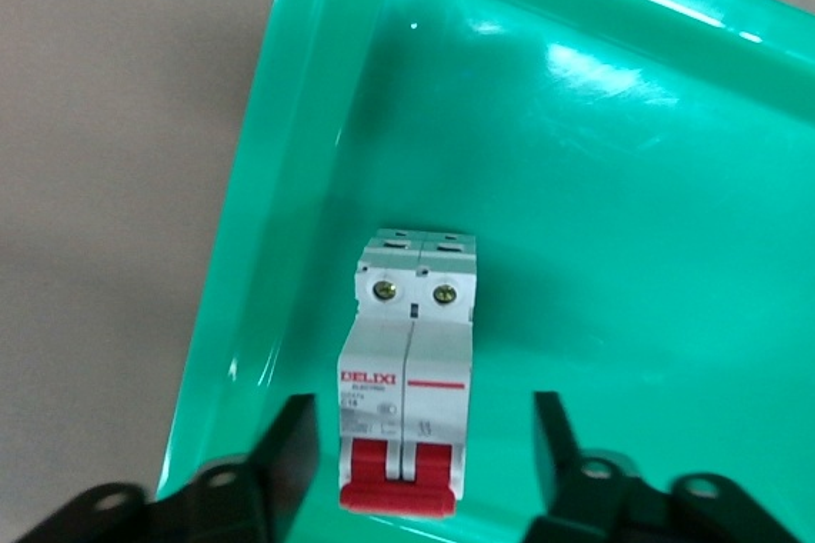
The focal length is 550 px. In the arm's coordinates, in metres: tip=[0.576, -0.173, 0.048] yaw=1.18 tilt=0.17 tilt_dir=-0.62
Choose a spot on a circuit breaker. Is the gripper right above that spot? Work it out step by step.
Circuit breaker: pixel (410, 370)
Where the gripper would land: (423, 416)
Offset right in the image ≈ -0.001 m
Offset up in the image ≈ 0.024 m
Image right, in the arm's axes = (cos(yaw), sin(yaw)) = (cos(1.18), sin(1.18)) = (0.381, 0.925)
Image up, in the arm's axes = (-sin(yaw), cos(yaw)) = (-0.925, 0.381)
Move = offset right · image right + offset up · image up = -0.001 · (0.381, 0.925) + 0.024 · (-0.925, 0.381) = (-0.023, 0.008) m
Target = tip + move = (0.576, -0.173) + (-0.023, 0.008) = (0.553, -0.165) m
Length of the move = √((-0.023)² + 0.008²) = 0.024 m
Lined up (within 0.02 m)? 0.024 ≥ 0.02, so no
